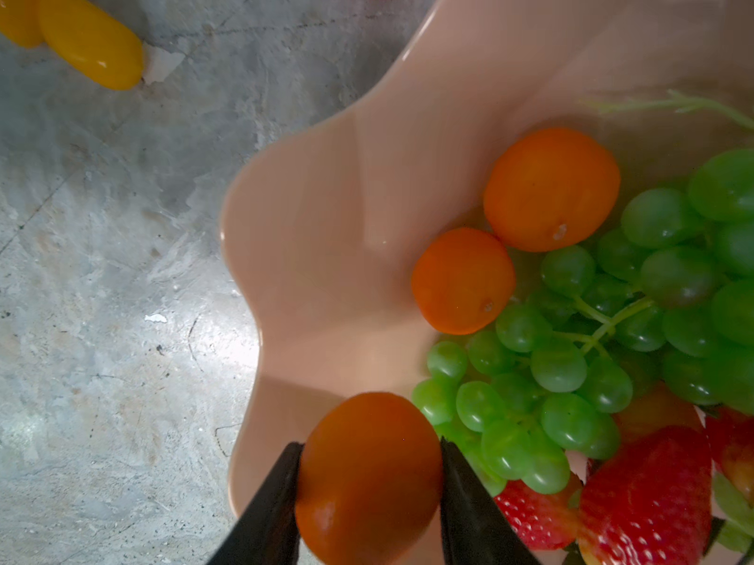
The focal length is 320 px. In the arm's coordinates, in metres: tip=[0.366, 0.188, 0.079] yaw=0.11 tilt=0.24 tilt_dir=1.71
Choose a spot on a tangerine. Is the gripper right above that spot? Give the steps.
Tangerine: at (369, 484)
Spot straight below the gripper: (365, 460)
Gap right in the picture ≈ 0.001 m
Gap up in the picture ≈ 0.010 m (as if seen from straight overhead; perspective puts the point's pixel below the landing spot)
Picture right, in the arm's axes = (cos(yaw), sin(yaw)) = (cos(0.11), sin(0.11)) = (0.994, 0.110)
Picture up, in the arm's axes = (-sin(yaw), cos(yaw)) = (-0.110, 0.994)
Move = gap right × picture right + gap up × picture up = 0.001 × (0.994, 0.110) + 0.010 × (-0.110, 0.994) = (0.000, 0.010) m
New position = tip + move = (0.366, 0.188) + (0.000, 0.010) = (0.366, 0.198) m
Length of the move = √(0.000² + 0.010²) = 0.010 m
Lined up (within 0.02 m)? 0.010 < 0.02, so yes
